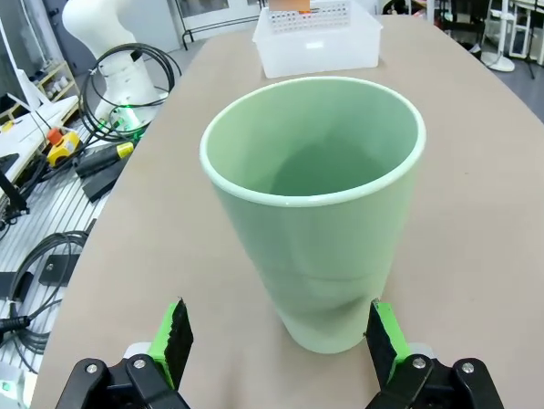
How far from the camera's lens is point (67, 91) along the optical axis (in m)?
3.043

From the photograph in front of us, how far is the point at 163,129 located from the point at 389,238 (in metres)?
0.436

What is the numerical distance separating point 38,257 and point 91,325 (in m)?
0.397

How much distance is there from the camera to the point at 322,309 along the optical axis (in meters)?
0.151

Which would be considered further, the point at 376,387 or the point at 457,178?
the point at 457,178

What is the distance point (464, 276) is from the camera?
0.754 ft

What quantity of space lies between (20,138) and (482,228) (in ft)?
3.985

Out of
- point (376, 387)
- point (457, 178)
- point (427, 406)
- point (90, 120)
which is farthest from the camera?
point (90, 120)

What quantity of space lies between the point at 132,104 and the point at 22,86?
327 millimetres

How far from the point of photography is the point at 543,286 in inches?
7.97

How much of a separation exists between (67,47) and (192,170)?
4.947 meters

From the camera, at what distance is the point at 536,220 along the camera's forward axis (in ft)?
0.813

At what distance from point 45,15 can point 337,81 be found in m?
5.044

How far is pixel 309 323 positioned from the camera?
17.0 centimetres

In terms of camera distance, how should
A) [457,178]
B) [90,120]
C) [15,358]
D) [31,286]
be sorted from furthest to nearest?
[90,120] > [31,286] > [15,358] > [457,178]

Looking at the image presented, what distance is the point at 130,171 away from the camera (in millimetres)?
415

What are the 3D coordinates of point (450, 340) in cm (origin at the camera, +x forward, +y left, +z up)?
(19.7, -12.6, -9.6)

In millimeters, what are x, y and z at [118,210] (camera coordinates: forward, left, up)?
(362, 181, -6)

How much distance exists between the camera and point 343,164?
173 mm

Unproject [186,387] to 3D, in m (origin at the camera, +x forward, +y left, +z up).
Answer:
(0.208, 0.062, -0.131)

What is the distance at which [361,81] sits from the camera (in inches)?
5.46

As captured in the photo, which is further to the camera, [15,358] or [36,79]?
[36,79]

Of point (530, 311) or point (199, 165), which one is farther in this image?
point (199, 165)
